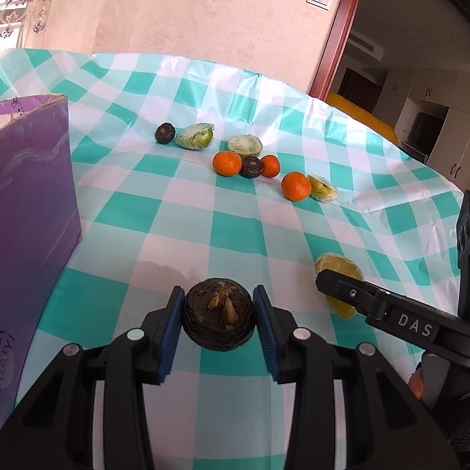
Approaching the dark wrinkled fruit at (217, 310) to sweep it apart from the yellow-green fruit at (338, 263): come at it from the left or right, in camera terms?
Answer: Right
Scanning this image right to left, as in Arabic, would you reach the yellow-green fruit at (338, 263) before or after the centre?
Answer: Before
